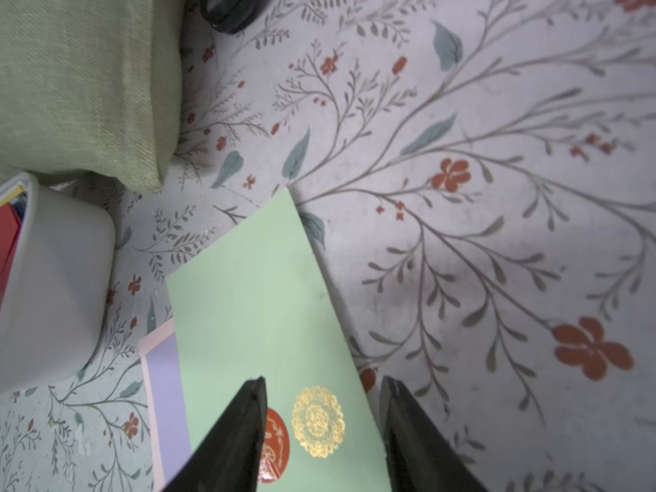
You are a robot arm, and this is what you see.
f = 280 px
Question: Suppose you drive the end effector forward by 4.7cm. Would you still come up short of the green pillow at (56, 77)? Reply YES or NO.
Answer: YES

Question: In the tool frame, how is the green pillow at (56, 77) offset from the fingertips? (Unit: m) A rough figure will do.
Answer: It's 0.15m left, 0.10m up and 0.11m forward.

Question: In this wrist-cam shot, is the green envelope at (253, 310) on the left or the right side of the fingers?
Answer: Left, judging by the image.

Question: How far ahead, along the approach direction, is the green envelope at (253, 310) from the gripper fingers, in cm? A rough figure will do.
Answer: Roughly 7cm ahead of the tips.

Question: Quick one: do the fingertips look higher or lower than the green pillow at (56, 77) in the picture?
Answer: In the picture, the fingertips appear lower than the green pillow at (56, 77).

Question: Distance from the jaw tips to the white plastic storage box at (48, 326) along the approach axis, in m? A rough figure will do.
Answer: It's 0.09m.

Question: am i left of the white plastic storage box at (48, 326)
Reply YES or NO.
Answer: NO

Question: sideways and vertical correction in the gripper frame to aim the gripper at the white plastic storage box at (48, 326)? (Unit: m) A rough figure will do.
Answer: Move 0.20m left and 0.05m down.

